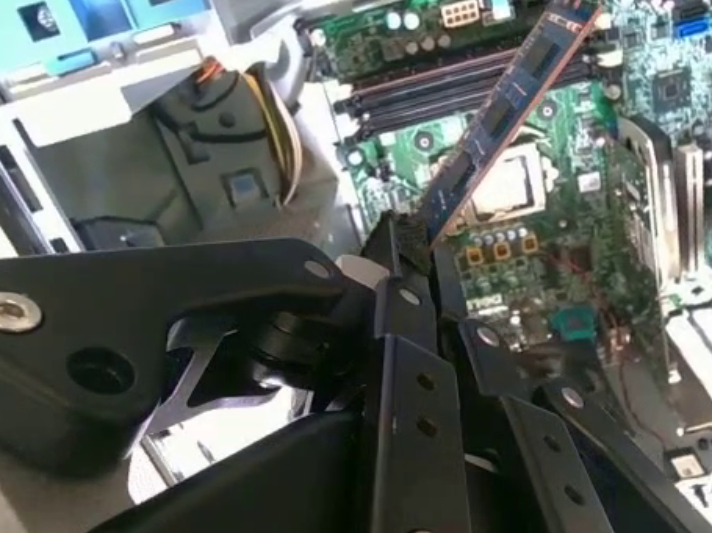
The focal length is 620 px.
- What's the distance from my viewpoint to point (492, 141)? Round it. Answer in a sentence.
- Point (492, 141) sits 15 centimetres from the camera.
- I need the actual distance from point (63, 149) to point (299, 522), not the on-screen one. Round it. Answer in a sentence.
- Point (63, 149) and point (299, 522) sit about 24 centimetres from each other.
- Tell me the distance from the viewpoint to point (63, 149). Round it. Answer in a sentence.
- The z-distance from the camera to point (63, 149) is 26 centimetres.
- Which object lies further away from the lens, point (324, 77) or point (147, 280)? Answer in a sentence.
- Comparing point (147, 280) and point (324, 77), the more distant object is point (324, 77).
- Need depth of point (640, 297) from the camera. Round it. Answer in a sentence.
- From the lens, point (640, 297) is about 37 centimetres away.
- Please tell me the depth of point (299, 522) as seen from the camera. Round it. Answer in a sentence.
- The range from the camera to point (299, 522) is 7 centimetres.
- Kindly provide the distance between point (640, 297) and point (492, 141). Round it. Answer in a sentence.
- The 3D distance between point (640, 297) and point (492, 141) comes to 27 centimetres.
